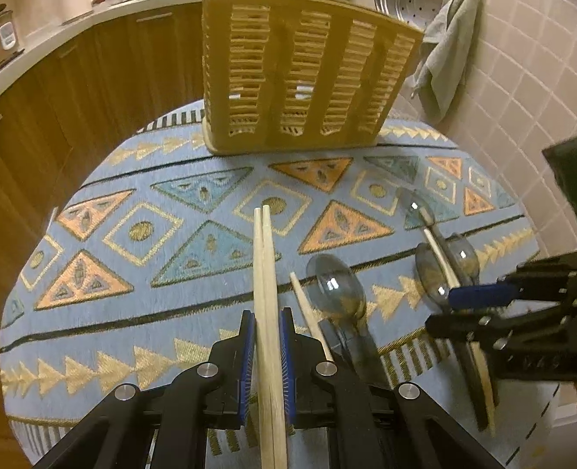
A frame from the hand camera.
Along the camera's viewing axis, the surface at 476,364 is 16.2 centimetres out.
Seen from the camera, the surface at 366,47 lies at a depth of 17.3 centimetres.
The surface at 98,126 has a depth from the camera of 84.9 centimetres.
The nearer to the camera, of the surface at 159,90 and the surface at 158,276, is the surface at 158,276.
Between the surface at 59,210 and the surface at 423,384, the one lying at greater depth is the surface at 59,210.
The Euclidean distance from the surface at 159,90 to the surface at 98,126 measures 32.5 centimetres.
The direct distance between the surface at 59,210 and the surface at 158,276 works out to 73.4 centimetres.
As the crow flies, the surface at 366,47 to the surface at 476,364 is 27.5 centimetres.
